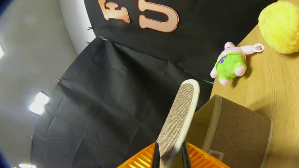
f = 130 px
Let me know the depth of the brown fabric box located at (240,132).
156 millimeters

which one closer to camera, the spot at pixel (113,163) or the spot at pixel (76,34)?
The spot at pixel (113,163)

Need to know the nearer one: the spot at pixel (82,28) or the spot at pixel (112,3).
The spot at pixel (112,3)

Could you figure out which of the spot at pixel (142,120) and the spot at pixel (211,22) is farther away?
The spot at pixel (142,120)

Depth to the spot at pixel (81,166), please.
717 millimeters

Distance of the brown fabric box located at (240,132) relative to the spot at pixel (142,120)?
861 millimeters

